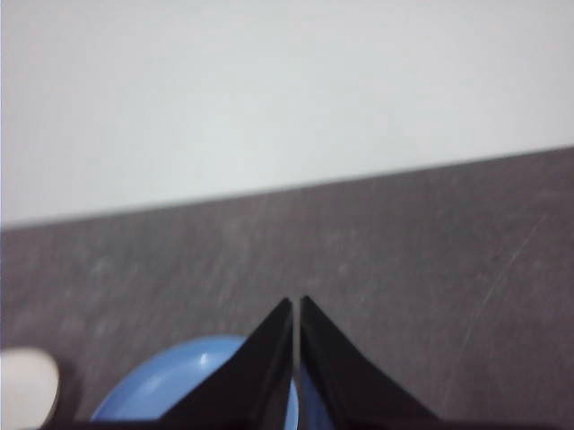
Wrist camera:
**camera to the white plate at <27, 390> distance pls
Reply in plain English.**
It's 447 mm away.

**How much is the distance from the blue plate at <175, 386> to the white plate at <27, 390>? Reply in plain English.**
Looks like 175 mm.

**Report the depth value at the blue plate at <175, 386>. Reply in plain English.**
It's about 420 mm away.

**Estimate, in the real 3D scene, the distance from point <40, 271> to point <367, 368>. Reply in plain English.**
Around 774 mm, point to point.

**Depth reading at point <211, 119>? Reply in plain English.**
Point <211, 119> sits about 736 mm away.

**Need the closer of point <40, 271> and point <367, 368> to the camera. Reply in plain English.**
Point <367, 368> is nearer.

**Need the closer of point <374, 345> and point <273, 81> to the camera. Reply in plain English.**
Point <374, 345>, I think.

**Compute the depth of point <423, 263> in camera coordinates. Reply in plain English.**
It's roughly 522 mm from the lens.

